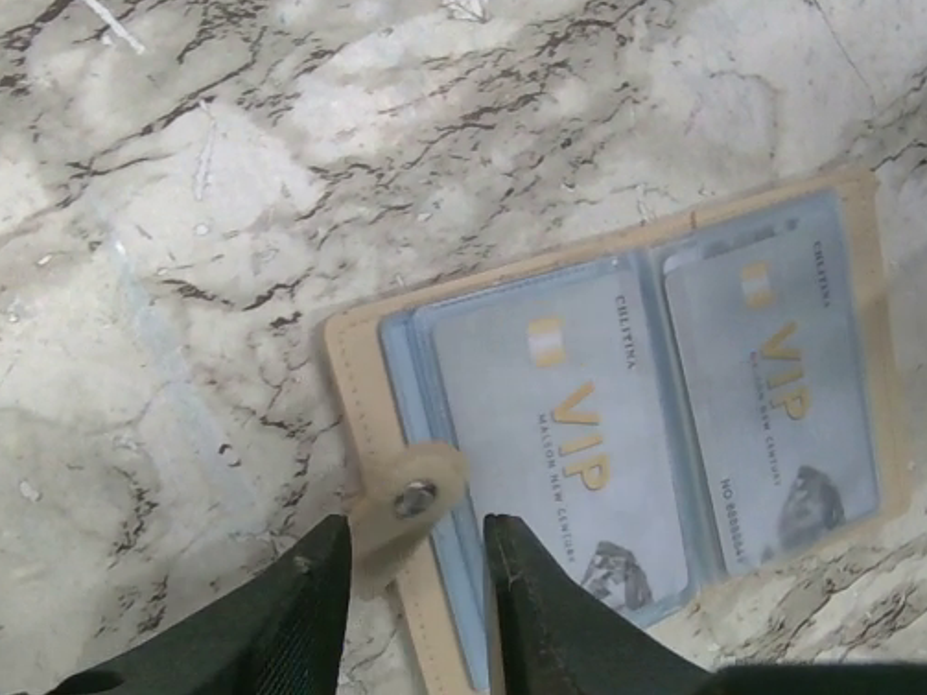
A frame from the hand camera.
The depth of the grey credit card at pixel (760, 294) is 22 centimeters.
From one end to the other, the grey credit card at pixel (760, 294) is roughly 10 centimeters.
